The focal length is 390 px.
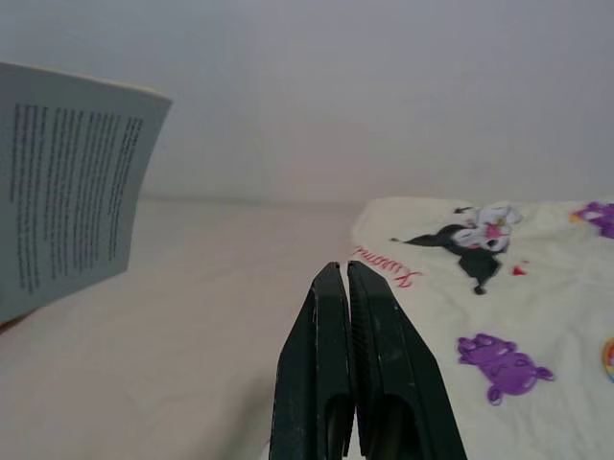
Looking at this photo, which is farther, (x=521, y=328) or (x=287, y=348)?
(x=521, y=328)

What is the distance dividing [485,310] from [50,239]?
1.807ft

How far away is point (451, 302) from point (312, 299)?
555 mm

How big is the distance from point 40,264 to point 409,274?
540 mm

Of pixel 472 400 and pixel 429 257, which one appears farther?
pixel 429 257

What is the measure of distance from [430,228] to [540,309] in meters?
0.253

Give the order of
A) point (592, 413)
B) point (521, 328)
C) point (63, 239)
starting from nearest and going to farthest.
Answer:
point (63, 239) → point (592, 413) → point (521, 328)

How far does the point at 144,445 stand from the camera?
1.679 ft

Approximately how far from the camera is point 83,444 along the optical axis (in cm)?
52.7

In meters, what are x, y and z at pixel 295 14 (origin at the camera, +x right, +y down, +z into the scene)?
(-0.028, -0.453, 0.835)

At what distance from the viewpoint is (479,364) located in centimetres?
48.7

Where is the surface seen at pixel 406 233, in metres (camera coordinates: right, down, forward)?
(0.192, 0.016, 0.764)

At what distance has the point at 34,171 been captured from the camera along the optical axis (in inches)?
7.84

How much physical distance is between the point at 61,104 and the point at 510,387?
20.20 inches

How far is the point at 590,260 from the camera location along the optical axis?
624mm

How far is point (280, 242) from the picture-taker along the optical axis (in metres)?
0.897

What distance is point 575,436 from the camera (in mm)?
401

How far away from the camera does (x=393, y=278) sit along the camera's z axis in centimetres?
64.8

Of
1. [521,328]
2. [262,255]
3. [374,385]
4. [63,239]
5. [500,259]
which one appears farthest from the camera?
[262,255]

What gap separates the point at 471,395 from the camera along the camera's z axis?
0.454m

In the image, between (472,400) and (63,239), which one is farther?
(472,400)

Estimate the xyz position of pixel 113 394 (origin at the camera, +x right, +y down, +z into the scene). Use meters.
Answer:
(-0.298, 0.260, 0.593)
